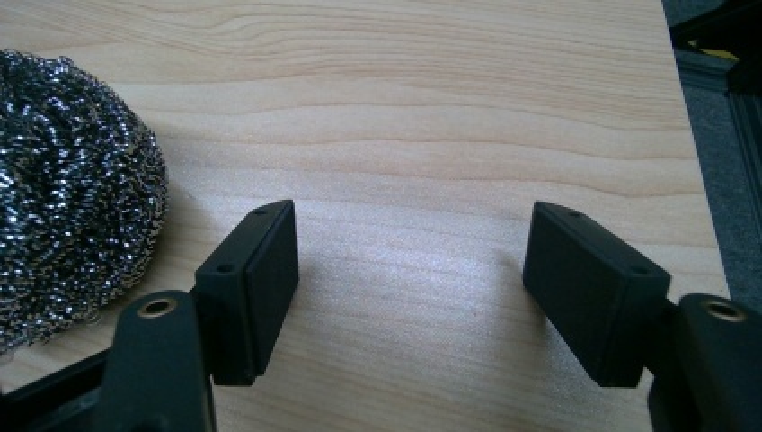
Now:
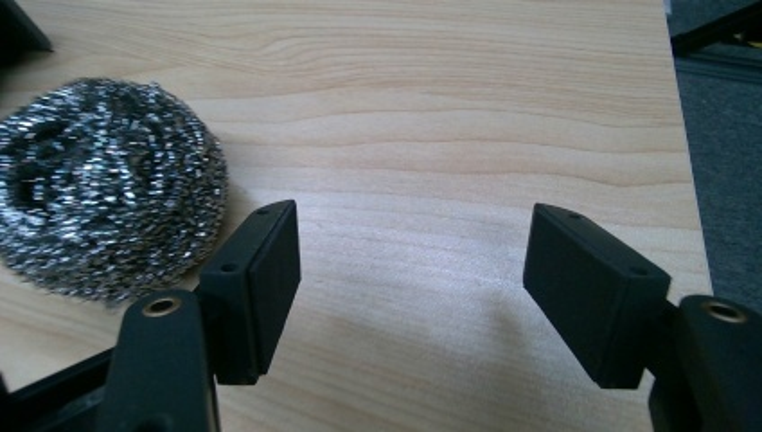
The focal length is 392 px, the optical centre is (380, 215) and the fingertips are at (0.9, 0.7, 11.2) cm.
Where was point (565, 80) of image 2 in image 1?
[563, 75]
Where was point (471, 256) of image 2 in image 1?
[466, 268]
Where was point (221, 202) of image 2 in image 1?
[157, 214]
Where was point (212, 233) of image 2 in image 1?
[144, 254]
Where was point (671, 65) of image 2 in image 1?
[672, 63]
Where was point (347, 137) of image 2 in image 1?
[317, 134]
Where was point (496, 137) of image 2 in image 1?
[490, 138]
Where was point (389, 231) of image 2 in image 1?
[368, 247]
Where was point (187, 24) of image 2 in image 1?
out of view
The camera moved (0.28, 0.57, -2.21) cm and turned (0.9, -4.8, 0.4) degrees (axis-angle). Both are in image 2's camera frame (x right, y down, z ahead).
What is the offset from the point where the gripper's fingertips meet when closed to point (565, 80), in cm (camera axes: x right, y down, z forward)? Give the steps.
Same point in image 1: (563, 75)
Lens distortion: small
With the camera's turn undone = (563, 75) rotated by (-0.9, 4.8, -0.4) degrees = (603, 74)
Shift in x = 603 - 565 = 38 px
Pixels from centre = 603 - 380 = 223 px
Depth = (focal length · move right - pixels from centre · move ahead) / shift = (392 · 0.28 - 223 · (-2.21)) / 38 = (109.76 - (-492.83)) / 38 = 602.59 / 38 = 15.9 cm
Right of the camera = (x - centre x) · depth / focal length = (565 - 380) · 15.9 / 392 = 7.5 cm
Down from the camera = (y - centre y) · depth / focal length = (80 - 215) · 15.9 / 392 = -5.5 cm
Offset = (right, down, depth) - fingertips = (7.5, -5.5, 15.9) - (0.9, 0.7, 11.2) = (6.6, -6.2, 4.7) cm
Between the fingers? no
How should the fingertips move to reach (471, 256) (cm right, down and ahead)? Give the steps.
Same point in image 1: (466, 268)
Lens distortion: small
With the camera's turn undone = (466, 268) rotated by (-0.9, 4.8, -0.4) degrees = (502, 275)
Shift in x = 502 - 471 = 31 px
Pixels from centre = 502 - 380 = 122 px
Depth = (focal length · move right - pixels from centre · move ahead) / shift = (392 · 0.28 - 122 · (-2.21)) / 31 = (109.76 - (-269.62)) / 31 = 379.38 / 31 = 12.2 cm
Right of the camera = (x - centre x) · depth / focal length = (471 - 380) · 12.2 / 392 = 2.8 cm
Down from the camera = (y - centre y) · depth / focal length = (256 - 215) · 12.2 / 392 = 1.3 cm
Offset = (right, down, depth) - fingertips = (2.8, 1.3, 12.2) - (0.9, 0.7, 11.2) = (1.9, 0.6, 1.0) cm
Between the fingers? maybe
